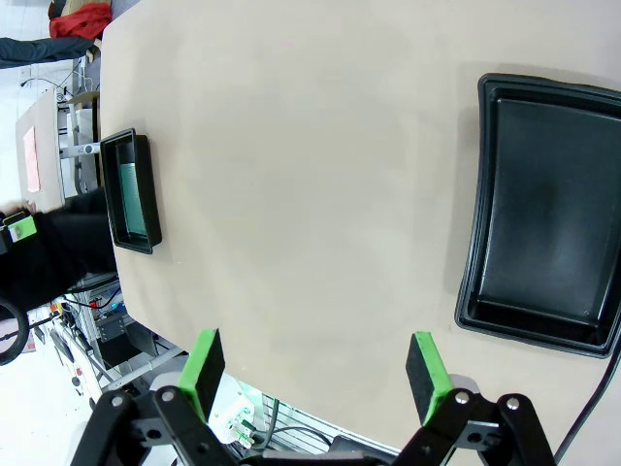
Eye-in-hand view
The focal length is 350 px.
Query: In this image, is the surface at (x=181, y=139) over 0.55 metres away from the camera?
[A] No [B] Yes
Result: [A]
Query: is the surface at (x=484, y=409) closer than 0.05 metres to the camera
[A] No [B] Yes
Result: [A]
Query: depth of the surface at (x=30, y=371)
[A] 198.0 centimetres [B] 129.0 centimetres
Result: [A]
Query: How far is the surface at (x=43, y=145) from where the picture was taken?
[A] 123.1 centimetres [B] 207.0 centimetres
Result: [A]
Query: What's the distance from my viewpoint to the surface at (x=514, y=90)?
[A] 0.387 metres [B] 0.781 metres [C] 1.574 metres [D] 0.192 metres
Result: [D]
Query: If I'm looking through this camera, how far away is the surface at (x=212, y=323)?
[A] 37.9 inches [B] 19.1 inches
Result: [B]
